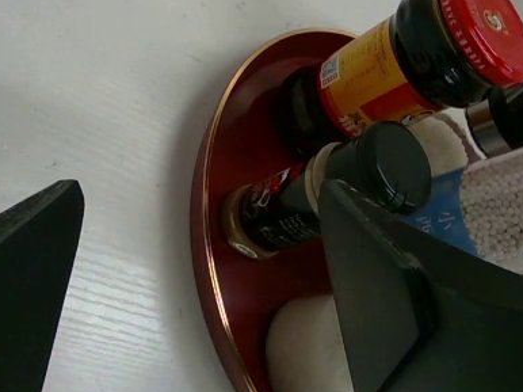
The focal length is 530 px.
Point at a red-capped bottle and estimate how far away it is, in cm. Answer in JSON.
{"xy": [451, 45], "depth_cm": 24.0}
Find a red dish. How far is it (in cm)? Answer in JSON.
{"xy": [241, 289], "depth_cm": 27.7}
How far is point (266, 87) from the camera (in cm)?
34.0
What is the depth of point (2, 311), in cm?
9.5
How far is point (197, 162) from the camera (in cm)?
28.6
